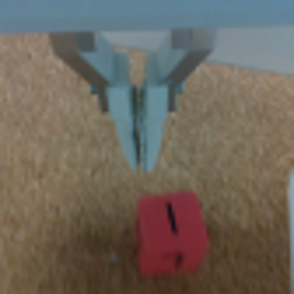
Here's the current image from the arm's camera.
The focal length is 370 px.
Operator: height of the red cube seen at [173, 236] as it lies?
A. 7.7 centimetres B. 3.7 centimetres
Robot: B
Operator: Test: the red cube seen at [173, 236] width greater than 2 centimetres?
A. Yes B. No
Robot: A
